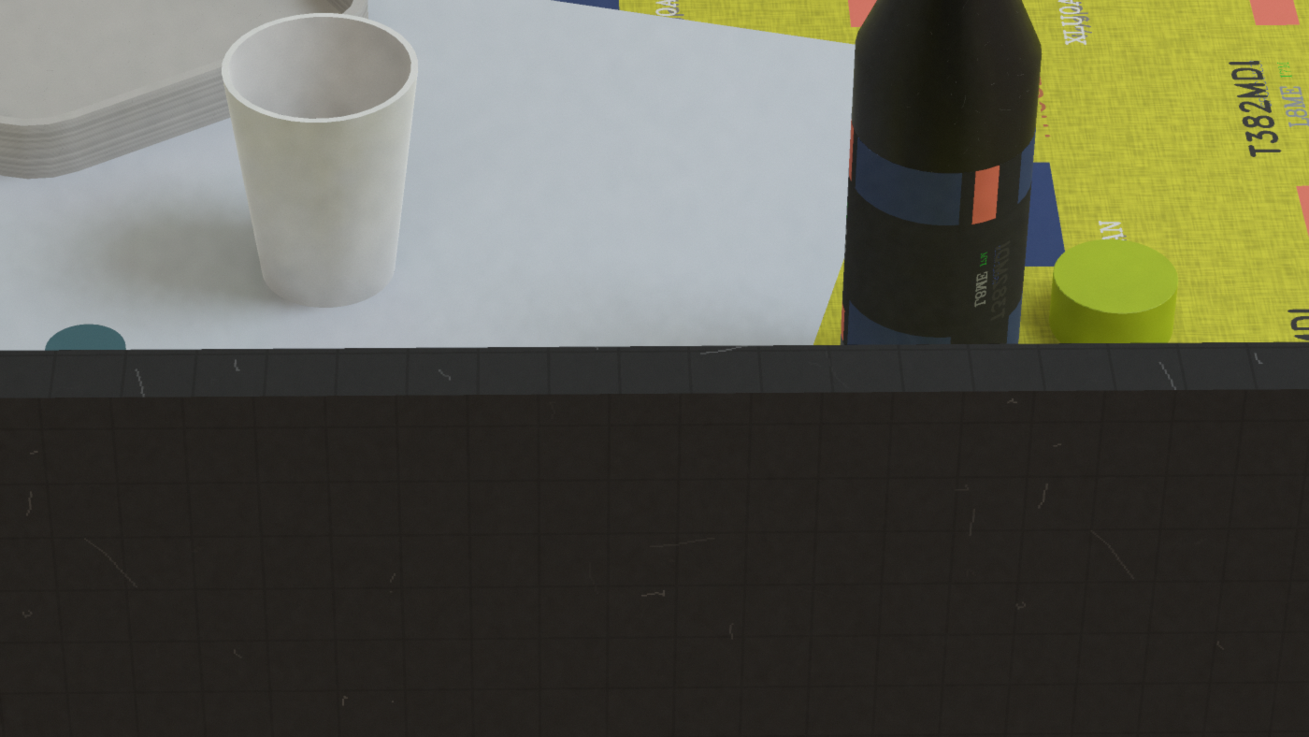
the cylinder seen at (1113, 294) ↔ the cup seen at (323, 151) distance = 35cm.
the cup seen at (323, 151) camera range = 185cm.
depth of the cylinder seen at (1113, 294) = 188cm.
